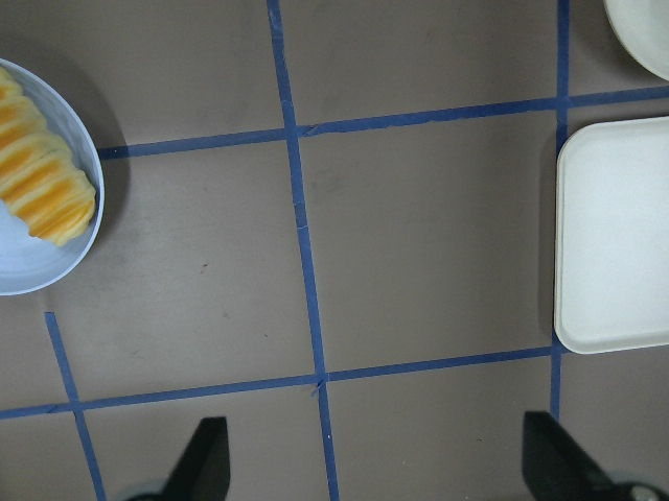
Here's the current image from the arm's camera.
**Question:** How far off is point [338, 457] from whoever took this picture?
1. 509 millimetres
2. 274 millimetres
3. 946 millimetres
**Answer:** 1

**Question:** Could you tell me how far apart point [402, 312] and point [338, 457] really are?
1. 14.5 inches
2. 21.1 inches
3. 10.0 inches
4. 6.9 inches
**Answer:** 4

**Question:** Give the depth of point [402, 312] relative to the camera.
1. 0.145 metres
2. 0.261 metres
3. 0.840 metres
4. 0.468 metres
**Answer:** 4

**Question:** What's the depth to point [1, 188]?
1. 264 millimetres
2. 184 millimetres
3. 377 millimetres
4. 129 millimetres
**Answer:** 3

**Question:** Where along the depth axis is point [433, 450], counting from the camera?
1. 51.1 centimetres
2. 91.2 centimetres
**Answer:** 1

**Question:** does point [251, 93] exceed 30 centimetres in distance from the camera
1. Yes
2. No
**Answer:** 1

